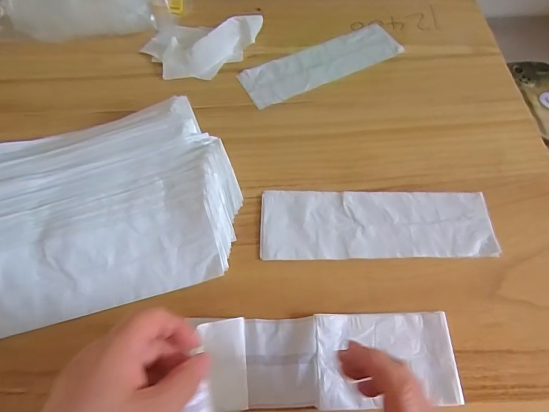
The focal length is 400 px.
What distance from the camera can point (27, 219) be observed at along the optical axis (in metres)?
0.426

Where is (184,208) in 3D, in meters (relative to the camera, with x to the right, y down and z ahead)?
(-0.093, 0.003, 0.431)

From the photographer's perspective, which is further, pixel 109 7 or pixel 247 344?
pixel 109 7

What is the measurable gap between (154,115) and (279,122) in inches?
6.12

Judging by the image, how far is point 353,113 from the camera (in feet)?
1.749

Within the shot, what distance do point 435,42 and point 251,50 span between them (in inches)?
11.21

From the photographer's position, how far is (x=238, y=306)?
0.402m

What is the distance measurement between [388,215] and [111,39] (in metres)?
0.489

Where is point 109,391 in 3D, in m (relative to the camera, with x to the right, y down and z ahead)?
(-0.088, 0.100, 0.225)

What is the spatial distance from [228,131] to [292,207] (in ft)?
0.480

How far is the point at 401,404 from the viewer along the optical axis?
236mm

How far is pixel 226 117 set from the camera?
53.7 cm

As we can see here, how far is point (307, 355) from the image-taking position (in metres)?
0.367

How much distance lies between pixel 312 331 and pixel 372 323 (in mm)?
58

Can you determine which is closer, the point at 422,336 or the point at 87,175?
the point at 422,336

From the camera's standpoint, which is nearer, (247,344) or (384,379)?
(384,379)

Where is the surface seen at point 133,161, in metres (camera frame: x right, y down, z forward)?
(-0.154, -0.048, 0.456)

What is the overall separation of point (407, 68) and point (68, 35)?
48.6cm

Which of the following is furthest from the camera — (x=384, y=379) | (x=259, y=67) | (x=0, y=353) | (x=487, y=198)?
(x=259, y=67)

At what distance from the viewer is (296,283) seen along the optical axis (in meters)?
0.416

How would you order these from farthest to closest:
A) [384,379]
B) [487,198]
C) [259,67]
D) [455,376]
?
[259,67]
[487,198]
[455,376]
[384,379]

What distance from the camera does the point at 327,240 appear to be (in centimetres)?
42.9

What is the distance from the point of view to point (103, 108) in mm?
573
